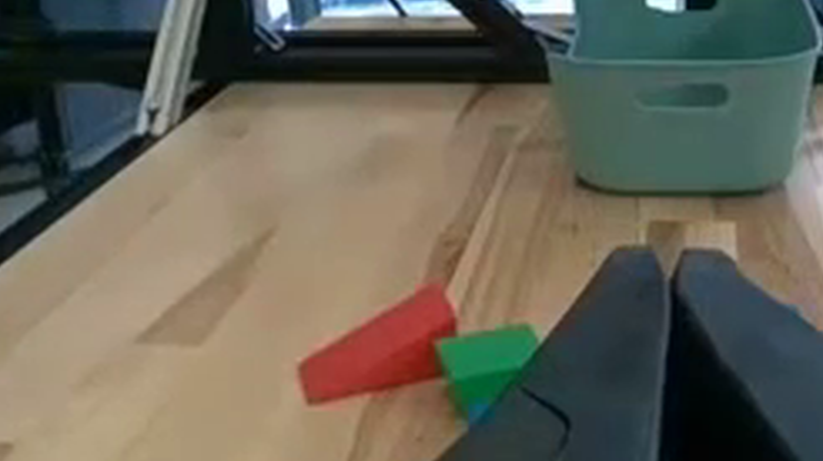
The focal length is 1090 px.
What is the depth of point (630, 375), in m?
0.076
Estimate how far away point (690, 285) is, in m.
0.097
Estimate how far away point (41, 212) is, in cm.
59.1
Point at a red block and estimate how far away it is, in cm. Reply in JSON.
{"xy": [383, 359], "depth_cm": 42.5}
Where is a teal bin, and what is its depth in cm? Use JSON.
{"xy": [687, 71], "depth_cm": 55.1}
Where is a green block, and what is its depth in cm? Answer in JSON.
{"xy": [476, 355], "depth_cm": 40.9}
